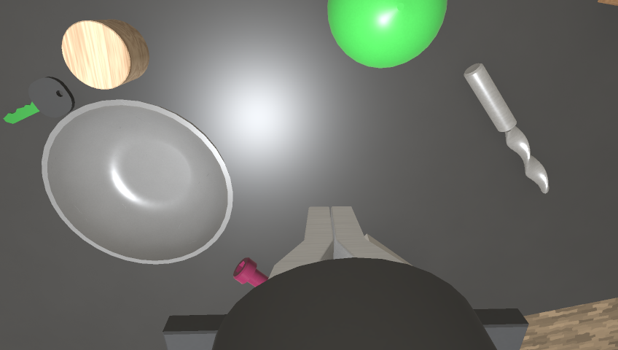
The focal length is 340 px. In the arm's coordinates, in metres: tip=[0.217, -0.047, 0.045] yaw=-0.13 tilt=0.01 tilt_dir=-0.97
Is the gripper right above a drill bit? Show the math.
Drill bit: at (505, 122)
Going straight down, the gripper lands at: (318, 145)
Error right in the image: about 0.116 m
Error up in the image: about 0.017 m
Image right, in the arm's axes = (cos(yaw), sin(yaw)) = (cos(-0.13), sin(-0.13)) = (0.992, -0.130)
Image up, in the arm's axes = (-sin(yaw), cos(yaw)) = (0.130, 0.992)
Move = error right * image right + error up * image up = 0.116 * (0.992, -0.130) + 0.017 * (0.130, 0.992) = (0.117, 0.002) m
Target = tip + move = (0.217, -0.047) + (0.117, 0.002) = (0.334, -0.045) m
Length of the move = sqrt(0.117^2 + 0.002^2) = 0.117 m
Lined up (within 0.02 m)? 0.117 >= 0.02, so no
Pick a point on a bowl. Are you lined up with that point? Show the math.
Bowl: at (137, 181)
Going straight down, the gripper lands at: (318, 145)
Error right in the image: about -0.123 m
Error up in the image: about -0.022 m
Image right, in the arm's axes = (cos(yaw), sin(yaw)) = (cos(-0.13), sin(-0.13)) = (0.992, -0.130)
Image up, in the arm's axes = (-sin(yaw), cos(yaw)) = (0.130, 0.992)
Move = error right * image right + error up * image up = -0.123 * (0.992, -0.130) + (-0.022) * (0.130, 0.992) = (-0.125, -0.006) m
Target = tip + move = (0.217, -0.047) + (-0.125, -0.006) = (0.092, -0.053) m
Length of the move = sqrt((-0.125)^2 + (-0.006)^2) = 0.125 m
Lined up (within 0.02 m)? 0.125 >= 0.02, so no
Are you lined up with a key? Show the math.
Key: at (45, 100)
Going straight down, the gripper lands at: (318, 145)
Error right in the image: about -0.167 m
Error up in the image: about 0.034 m
Image right, in the arm's axes = (cos(yaw), sin(yaw)) = (cos(-0.13), sin(-0.13)) = (0.992, -0.130)
Image up, in the arm's axes = (-sin(yaw), cos(yaw)) = (0.130, 0.992)
Move = error right * image right + error up * image up = -0.167 * (0.992, -0.130) + 0.034 * (0.130, 0.992) = (-0.161, 0.055) m
Target = tip + move = (0.217, -0.047) + (-0.161, 0.055) = (0.056, 0.008) m
Length of the move = sqrt((-0.161)^2 + 0.055^2) = 0.170 m
Lined up (within 0.02 m)? 0.170 >= 0.02, so no
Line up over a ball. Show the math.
Ball: at (385, 28)
Going straight down, the gripper lands at: (318, 145)
Error right in the image: about 0.026 m
Error up in the image: about 0.073 m
Image right, in the arm's axes = (cos(yaw), sin(yaw)) = (cos(-0.13), sin(-0.13)) = (0.992, -0.130)
Image up, in the arm's axes = (-sin(yaw), cos(yaw)) = (0.130, 0.992)
Move = error right * image right + error up * image up = 0.026 * (0.992, -0.130) + 0.073 * (0.130, 0.992) = (0.035, 0.069) m
Target = tip + move = (0.217, -0.047) + (0.035, 0.069) = (0.252, 0.022) m
Length of the move = sqrt(0.035^2 + 0.069^2) = 0.077 m
Lined up before the move (within 0.02 m)? 0.077 >= 0.02, so no
